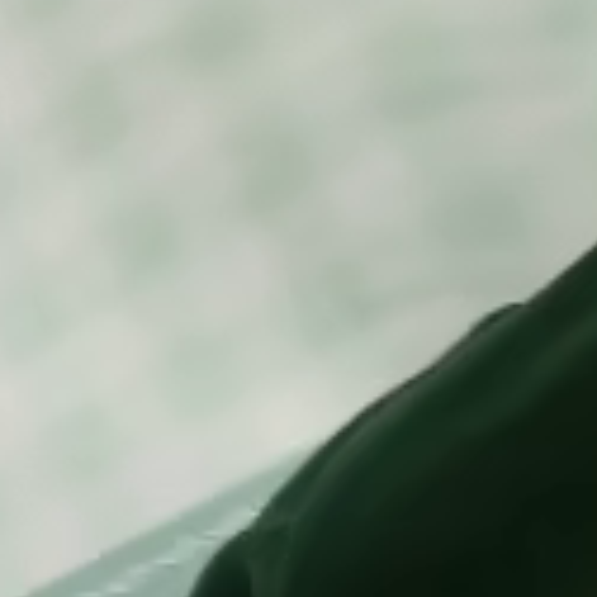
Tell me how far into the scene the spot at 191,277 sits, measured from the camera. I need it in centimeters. Around 58.0 centimeters.
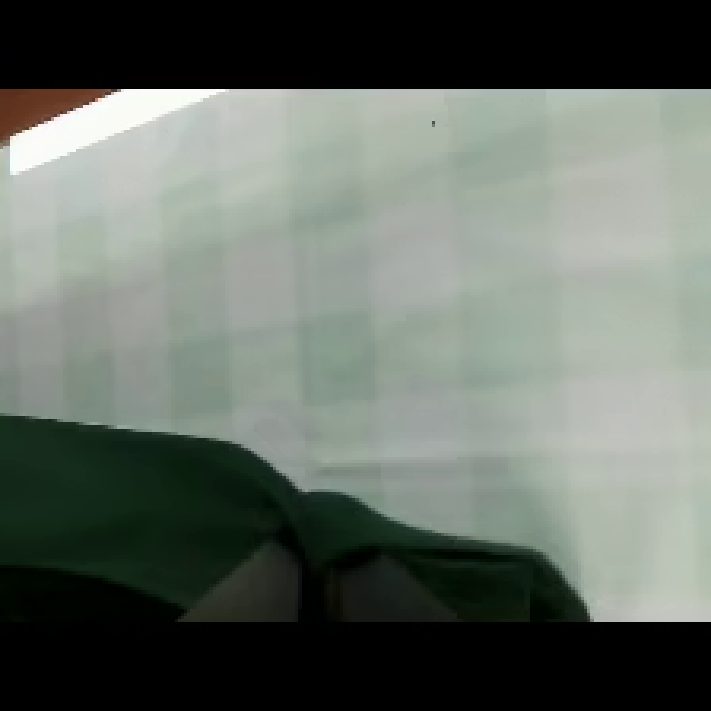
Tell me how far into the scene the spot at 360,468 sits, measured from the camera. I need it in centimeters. Around 31.6 centimeters.
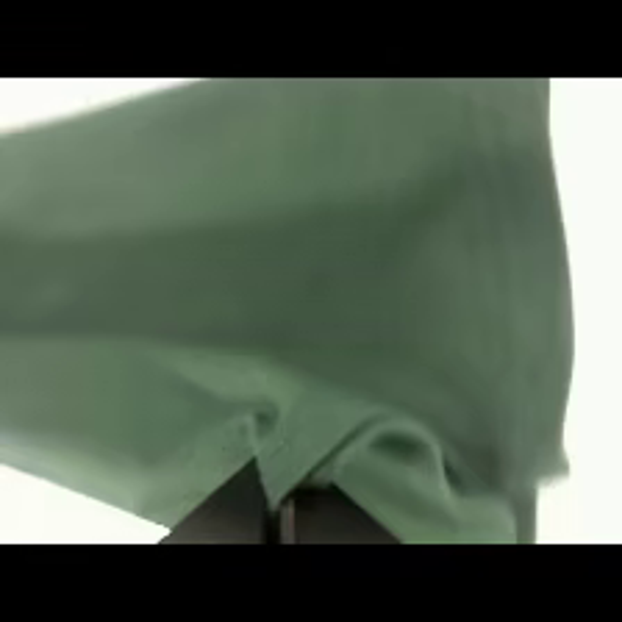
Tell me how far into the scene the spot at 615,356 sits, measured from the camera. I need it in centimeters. Around 19.2 centimeters.
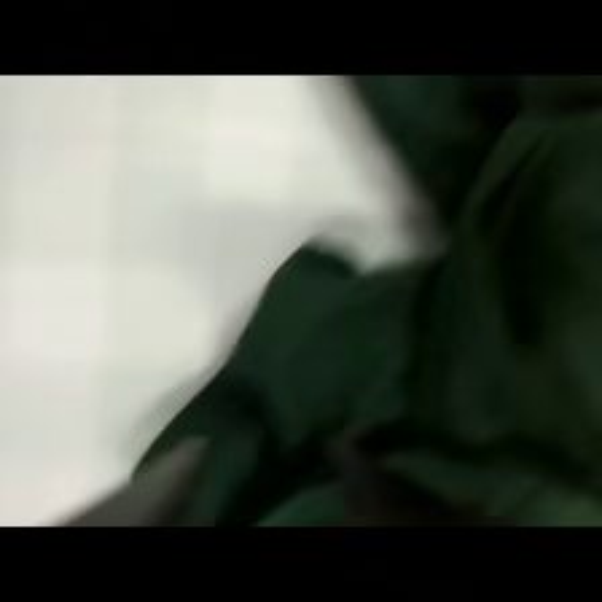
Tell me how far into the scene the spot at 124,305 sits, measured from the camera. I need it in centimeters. Around 27.6 centimeters.
